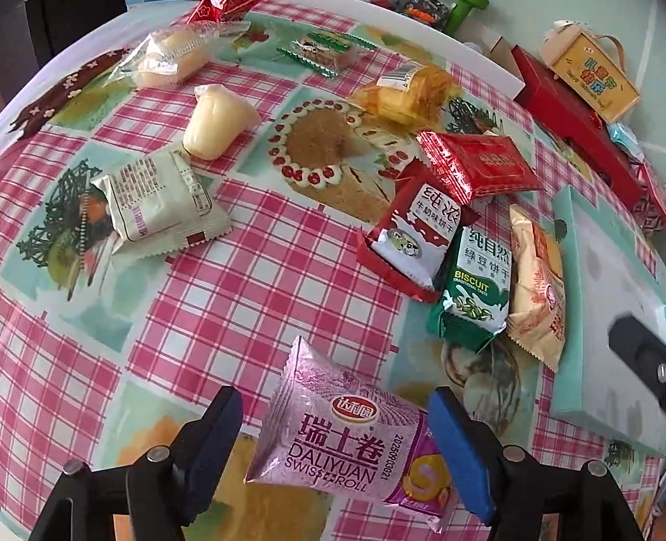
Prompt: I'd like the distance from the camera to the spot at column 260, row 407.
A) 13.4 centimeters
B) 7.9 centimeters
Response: A)

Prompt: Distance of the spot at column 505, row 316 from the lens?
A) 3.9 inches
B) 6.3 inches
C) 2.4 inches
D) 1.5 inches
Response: B)

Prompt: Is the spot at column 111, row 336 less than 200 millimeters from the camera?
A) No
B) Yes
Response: B)

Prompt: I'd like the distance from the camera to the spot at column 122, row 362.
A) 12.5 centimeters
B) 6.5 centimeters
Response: A)

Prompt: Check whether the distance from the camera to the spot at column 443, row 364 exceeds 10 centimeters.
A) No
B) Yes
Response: B)

